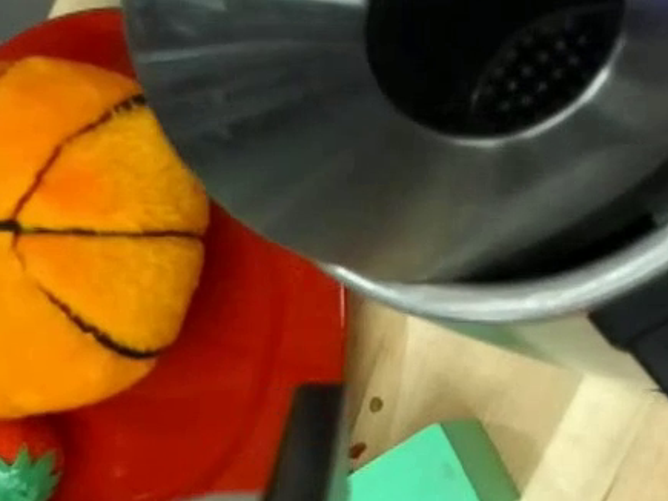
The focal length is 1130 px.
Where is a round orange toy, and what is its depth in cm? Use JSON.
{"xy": [25, 199], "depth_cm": 39.3}
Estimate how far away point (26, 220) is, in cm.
39.2
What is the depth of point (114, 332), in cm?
40.9
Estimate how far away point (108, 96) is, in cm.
41.9
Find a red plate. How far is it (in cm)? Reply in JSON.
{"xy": [175, 440], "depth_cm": 46.9}
